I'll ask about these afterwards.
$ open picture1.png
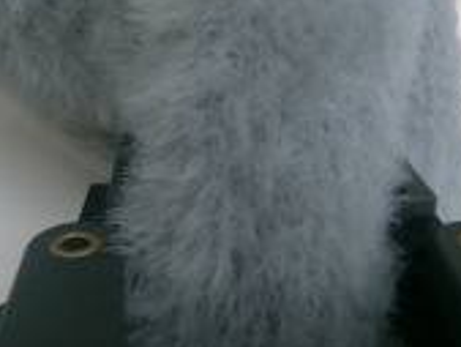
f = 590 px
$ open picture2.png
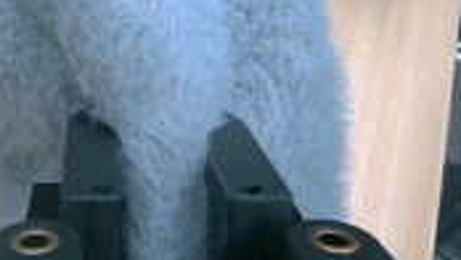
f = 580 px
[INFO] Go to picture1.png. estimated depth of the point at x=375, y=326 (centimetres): 8
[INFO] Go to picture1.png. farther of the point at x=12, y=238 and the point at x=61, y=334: point at x=12, y=238
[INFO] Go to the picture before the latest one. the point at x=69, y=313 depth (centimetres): 6
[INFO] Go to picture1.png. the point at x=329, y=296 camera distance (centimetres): 8
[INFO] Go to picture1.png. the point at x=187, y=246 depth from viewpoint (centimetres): 7
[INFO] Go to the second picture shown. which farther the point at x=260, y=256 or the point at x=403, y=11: point at x=403, y=11
